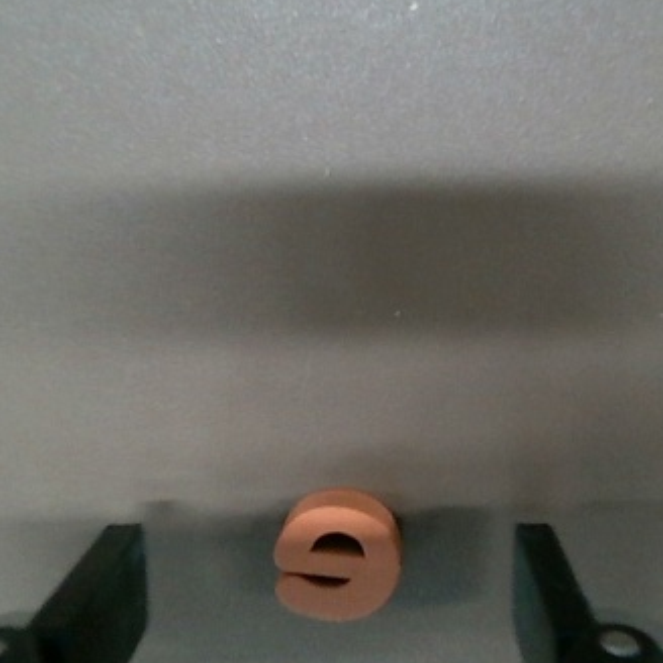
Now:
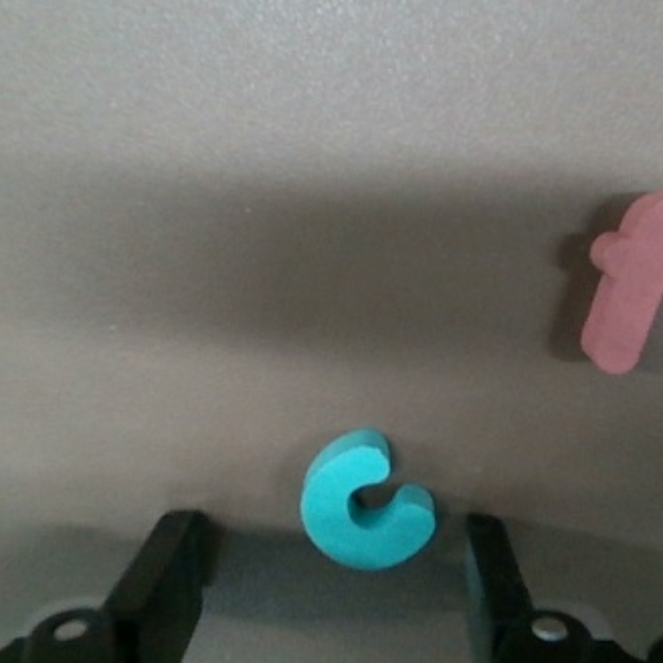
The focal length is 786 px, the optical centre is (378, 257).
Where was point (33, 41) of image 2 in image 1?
[573, 45]
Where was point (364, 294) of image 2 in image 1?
out of view
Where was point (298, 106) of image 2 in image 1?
out of view
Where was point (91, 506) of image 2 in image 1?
[651, 489]
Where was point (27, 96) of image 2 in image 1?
[570, 98]
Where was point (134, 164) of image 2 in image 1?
out of view
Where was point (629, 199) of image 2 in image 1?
out of view
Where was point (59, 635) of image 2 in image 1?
on the gripper
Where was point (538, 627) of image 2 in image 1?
on the gripper
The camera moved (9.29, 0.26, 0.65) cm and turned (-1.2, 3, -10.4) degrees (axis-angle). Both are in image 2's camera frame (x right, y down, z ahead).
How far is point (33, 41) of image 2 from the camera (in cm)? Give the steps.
In image 1: (573, 45)
Lens distortion: small
Corrected for the turn = (573, 45) rotated by (1.2, -3, 10.4) degrees = (567, 65)
Disparity in x = 567 - 33 = 534 px
Pixels from centre = 567 - 378 = 189 px
Depth = (focal length * move right - pixels from centre * move ahead) / disparity = (786 * 9.29 - 189 * 0.65) / 534 = (7301.94 - 122.85) / 534 = 7179.09 / 534 = 13.4 cm
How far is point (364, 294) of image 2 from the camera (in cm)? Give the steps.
In image 1: out of view, so can't triangulate
Estimated depth ≈ 14.2 cm
